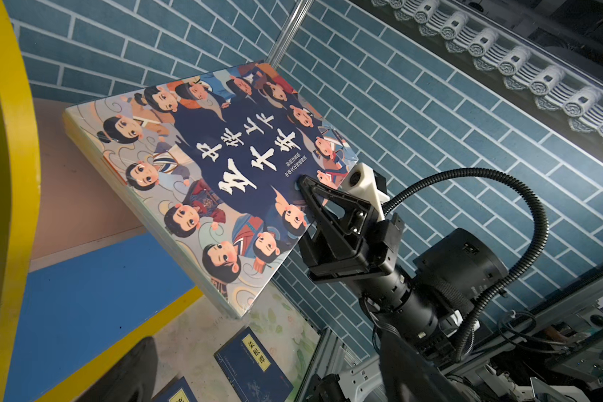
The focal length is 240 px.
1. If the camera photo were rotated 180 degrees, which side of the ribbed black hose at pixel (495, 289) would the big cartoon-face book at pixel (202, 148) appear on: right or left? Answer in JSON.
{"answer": "right"}
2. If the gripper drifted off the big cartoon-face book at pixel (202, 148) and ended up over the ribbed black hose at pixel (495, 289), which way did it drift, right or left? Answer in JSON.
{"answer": "right"}
